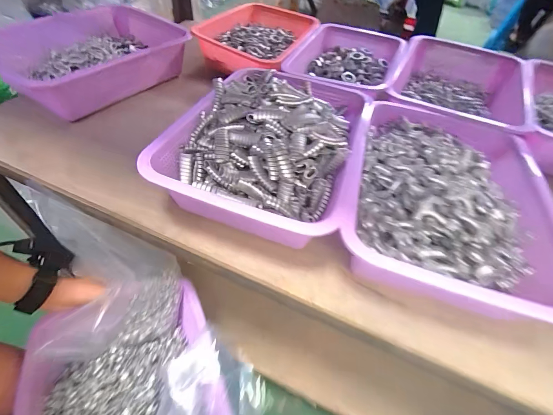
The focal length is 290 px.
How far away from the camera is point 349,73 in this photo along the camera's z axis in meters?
0.579

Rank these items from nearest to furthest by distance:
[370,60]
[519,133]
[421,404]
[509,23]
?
[519,133]
[421,404]
[370,60]
[509,23]

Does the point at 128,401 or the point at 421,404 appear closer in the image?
the point at 128,401

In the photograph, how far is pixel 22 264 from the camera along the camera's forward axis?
369mm

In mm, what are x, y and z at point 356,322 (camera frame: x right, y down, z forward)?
(82, 117, 293)

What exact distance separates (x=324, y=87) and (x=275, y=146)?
0.675ft

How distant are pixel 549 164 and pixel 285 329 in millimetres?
552

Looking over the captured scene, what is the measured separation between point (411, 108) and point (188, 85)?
0.420m

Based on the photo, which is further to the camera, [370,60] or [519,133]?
[370,60]

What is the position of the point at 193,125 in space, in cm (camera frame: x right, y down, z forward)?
(-10.4, -10.4, 36.4)

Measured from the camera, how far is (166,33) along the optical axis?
1.766 ft

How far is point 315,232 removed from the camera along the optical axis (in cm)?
26.3

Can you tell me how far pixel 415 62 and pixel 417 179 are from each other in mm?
469

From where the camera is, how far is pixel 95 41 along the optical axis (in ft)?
1.681

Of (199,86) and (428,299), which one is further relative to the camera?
(199,86)

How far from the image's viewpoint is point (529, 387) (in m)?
0.264

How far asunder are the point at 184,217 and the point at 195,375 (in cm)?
18.7

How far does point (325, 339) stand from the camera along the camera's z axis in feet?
1.940

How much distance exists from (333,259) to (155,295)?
0.317 meters

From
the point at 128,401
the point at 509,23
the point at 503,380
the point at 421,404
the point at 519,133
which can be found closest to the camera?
the point at 503,380

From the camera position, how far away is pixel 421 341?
0.283 metres

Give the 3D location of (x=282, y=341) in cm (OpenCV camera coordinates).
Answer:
(1.3, 28.7, 61.5)

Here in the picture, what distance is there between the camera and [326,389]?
56.5 cm
